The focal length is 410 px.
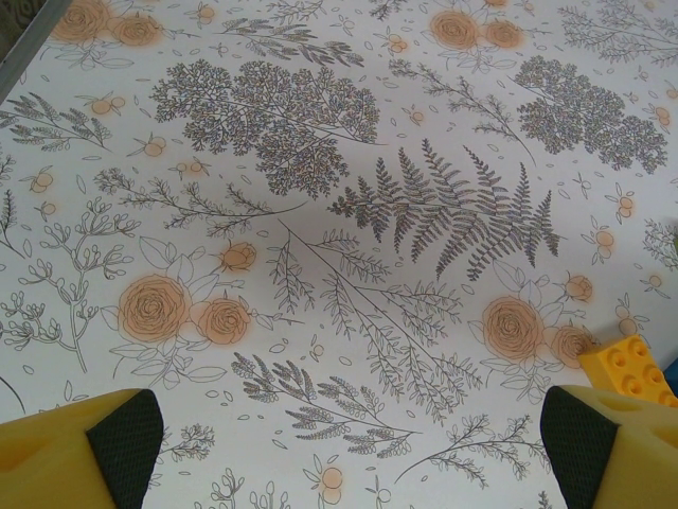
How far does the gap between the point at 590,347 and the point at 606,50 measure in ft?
0.834

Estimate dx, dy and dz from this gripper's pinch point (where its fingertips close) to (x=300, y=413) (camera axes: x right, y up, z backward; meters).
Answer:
(-0.025, -0.053, -0.134)

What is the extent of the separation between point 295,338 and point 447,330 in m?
0.093

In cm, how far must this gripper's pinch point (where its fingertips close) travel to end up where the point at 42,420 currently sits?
6.0

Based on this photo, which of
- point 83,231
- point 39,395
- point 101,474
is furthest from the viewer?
point 83,231

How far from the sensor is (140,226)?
0.250 meters

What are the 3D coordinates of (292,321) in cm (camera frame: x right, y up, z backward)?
(-2.9, -3.9, -24.3)

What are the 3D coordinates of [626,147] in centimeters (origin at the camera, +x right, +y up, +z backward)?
(21.8, 8.2, -31.4)

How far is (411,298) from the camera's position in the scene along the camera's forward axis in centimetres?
25.6

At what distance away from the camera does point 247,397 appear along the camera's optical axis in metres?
0.227

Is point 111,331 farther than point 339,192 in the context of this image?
No

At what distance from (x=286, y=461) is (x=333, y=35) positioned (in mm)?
295

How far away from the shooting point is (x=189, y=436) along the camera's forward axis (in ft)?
0.715

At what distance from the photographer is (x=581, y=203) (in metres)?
0.293

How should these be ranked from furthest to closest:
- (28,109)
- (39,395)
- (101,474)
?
(28,109), (39,395), (101,474)

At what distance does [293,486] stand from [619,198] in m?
0.292

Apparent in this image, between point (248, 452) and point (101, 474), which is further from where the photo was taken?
point (248, 452)

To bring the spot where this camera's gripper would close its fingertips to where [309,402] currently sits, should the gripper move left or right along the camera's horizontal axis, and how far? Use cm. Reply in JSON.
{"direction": "left", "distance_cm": 2.0}

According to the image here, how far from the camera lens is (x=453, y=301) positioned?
259 millimetres

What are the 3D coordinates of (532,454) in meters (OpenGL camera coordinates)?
(0.109, -0.114, -0.235)

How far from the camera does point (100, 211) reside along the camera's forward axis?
0.822ft

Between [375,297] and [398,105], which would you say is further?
[398,105]

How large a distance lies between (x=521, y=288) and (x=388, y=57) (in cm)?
19.7

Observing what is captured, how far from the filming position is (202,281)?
0.244 m

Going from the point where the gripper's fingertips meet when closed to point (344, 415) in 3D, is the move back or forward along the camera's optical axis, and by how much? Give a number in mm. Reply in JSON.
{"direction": "forward", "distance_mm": 137}

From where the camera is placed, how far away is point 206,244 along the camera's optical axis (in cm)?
25.2

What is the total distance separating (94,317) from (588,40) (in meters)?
0.425
